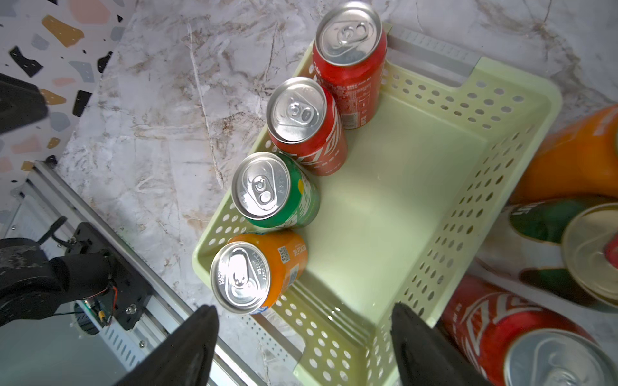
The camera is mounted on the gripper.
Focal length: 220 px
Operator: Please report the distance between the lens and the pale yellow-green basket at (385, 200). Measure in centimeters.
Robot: The pale yellow-green basket at (385, 200) has a depth from the camera of 26.1 cm.
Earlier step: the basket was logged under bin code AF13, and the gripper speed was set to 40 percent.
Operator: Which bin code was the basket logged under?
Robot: The basket was logged under bin code AF13.
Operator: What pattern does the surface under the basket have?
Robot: It has a marble-like pattern, pale with grey veins.
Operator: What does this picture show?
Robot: It shows a view from above of a pale green basket holding four drink cans, with more cans to the right, dark gripper fingers at the bottom edge and part of a robot at the left.
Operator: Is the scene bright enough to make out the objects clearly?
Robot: Yes, the scene is evenly and brightly lit, and most objects are easy to make out.
